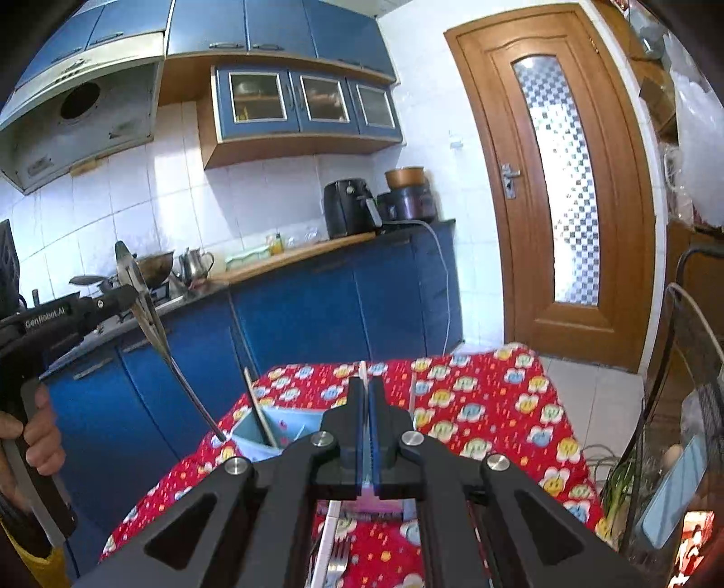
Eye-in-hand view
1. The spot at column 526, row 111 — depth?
approx. 89.0 centimetres
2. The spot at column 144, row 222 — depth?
approx. 88.2 centimetres
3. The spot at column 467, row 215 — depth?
approx. 139.9 centimetres
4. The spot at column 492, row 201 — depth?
approx. 125.2 centimetres
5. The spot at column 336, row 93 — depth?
approx. 109.1 centimetres
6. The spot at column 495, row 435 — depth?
approx. 30.4 centimetres
